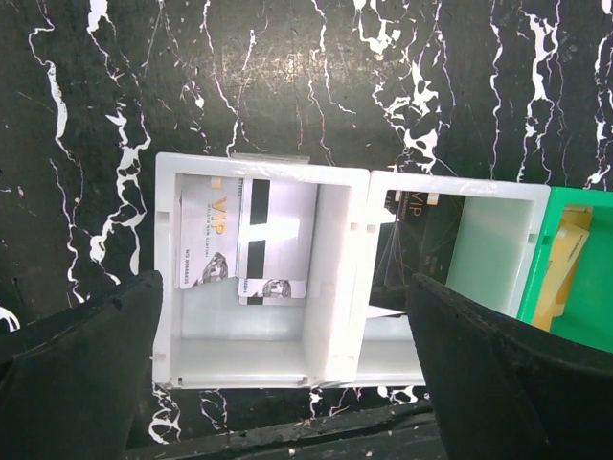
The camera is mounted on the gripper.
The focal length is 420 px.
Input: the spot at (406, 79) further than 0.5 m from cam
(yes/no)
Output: No.
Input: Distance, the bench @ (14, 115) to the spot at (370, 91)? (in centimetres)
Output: 24.5
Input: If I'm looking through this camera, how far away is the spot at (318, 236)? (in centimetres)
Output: 31.4
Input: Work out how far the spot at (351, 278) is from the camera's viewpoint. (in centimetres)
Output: 25.8
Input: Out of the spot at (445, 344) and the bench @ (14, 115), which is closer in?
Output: spot at (445, 344)
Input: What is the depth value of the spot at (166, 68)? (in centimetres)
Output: 27.6
